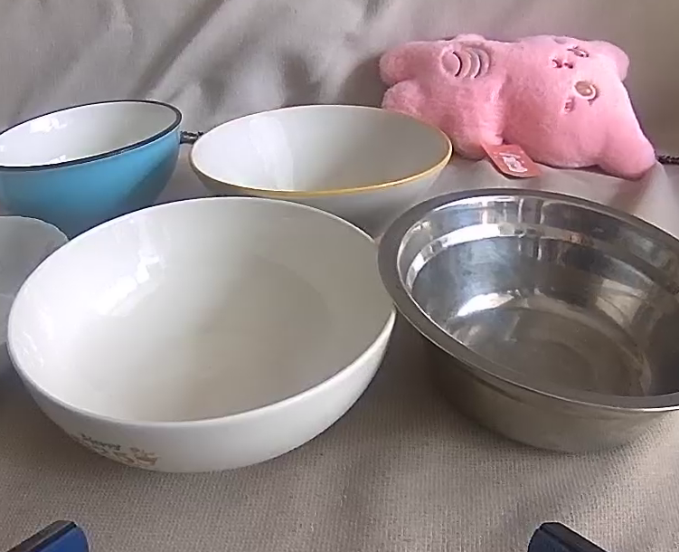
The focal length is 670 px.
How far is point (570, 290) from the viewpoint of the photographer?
34.7cm

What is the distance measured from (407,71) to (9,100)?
38.5 cm

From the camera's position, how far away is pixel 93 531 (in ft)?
0.763

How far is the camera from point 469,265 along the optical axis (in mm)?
341

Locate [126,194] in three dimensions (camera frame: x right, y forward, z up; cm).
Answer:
(-13.2, 40.5, 5.3)

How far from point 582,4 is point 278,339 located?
502mm

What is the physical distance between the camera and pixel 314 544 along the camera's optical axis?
9.15 inches

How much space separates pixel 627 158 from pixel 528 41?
13.5 centimetres

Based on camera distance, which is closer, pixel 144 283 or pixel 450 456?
pixel 450 456

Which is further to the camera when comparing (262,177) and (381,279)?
(262,177)

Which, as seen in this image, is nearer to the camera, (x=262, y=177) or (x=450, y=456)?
(x=450, y=456)

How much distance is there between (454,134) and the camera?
1.831 feet

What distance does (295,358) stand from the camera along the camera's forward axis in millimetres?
312

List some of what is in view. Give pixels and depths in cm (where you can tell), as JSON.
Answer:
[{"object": "pink plush toy", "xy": [523, 106], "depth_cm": 54.4}, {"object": "large white bowl", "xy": [202, 332], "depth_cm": 33.2}, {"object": "blue bowl", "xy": [84, 156]}, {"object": "steel bowl", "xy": [563, 314], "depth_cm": 34.7}, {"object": "yellow-rimmed bowl", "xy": [319, 160], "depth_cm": 44.9}]

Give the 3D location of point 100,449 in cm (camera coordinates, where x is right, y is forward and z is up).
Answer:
(-8.3, 21.8, -5.9)

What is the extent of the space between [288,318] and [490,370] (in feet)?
0.394

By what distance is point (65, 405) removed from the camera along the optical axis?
0.686 feet

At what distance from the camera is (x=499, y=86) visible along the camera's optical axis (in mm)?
549
